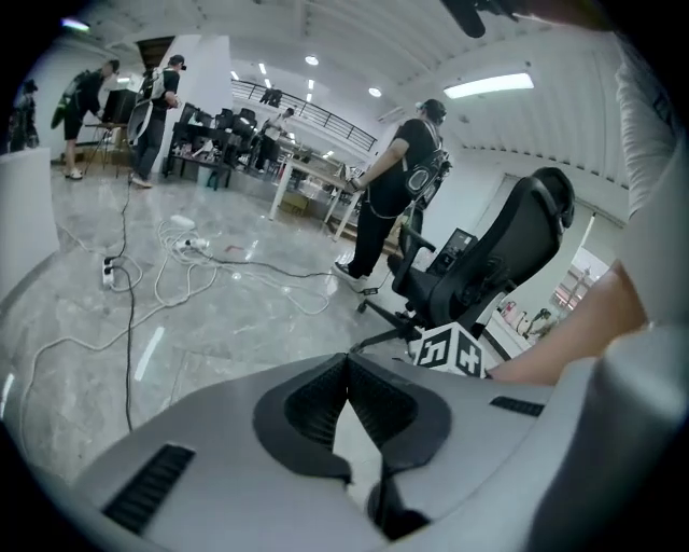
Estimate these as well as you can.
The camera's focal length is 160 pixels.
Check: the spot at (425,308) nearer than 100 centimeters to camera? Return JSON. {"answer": true}
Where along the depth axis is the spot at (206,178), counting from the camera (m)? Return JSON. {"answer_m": 1.842}
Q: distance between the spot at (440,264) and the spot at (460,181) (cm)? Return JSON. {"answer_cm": 219.9}
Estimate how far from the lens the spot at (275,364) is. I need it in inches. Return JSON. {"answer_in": 22.4}
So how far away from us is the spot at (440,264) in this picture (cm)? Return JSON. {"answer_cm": 235.3}
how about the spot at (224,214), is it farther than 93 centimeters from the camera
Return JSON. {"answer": true}
